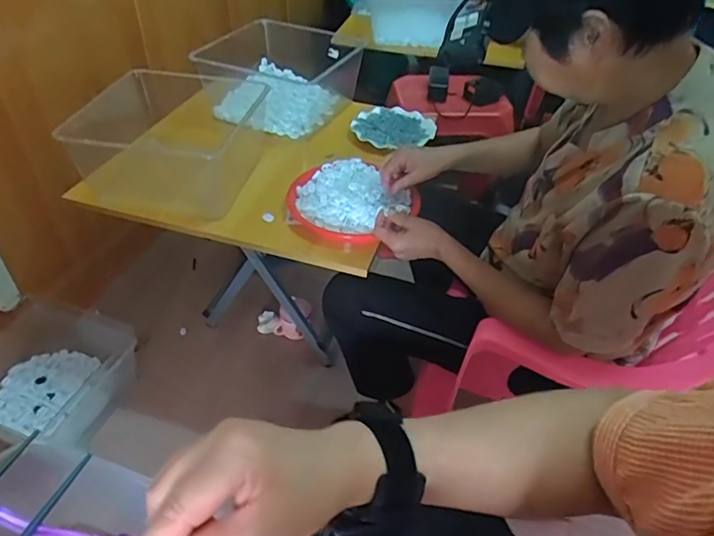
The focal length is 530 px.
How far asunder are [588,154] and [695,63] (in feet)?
0.466

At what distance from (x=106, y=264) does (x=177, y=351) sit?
0.969ft

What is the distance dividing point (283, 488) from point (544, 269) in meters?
0.554

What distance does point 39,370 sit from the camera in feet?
4.060

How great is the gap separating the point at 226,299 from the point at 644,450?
1.204 metres

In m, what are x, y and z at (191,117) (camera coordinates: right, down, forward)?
(-0.390, -0.355, 1.247)

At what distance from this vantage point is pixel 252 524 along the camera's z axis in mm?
278

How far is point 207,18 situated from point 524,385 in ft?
5.261

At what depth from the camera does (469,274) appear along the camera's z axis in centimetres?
80.7

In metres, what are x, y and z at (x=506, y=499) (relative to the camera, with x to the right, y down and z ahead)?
(0.106, 0.164, 0.374)

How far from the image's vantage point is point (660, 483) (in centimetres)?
29.6

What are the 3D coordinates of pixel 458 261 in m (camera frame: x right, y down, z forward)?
(0.157, -0.010, 0.815)

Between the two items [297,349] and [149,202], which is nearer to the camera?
[149,202]

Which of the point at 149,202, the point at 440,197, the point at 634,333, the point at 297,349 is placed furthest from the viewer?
the point at 297,349

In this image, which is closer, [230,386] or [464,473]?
[464,473]

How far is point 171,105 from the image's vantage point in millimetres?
1209

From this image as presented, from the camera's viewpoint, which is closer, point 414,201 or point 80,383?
point 414,201

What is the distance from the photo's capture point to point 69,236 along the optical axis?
50.17 inches

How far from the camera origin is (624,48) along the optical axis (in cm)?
55.2

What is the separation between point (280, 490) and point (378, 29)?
6.056ft

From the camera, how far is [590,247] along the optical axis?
0.619 meters

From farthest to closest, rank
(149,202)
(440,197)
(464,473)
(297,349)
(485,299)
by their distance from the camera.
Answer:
1. (297,349)
2. (440,197)
3. (149,202)
4. (485,299)
5. (464,473)

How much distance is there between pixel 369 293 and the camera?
90.1 cm
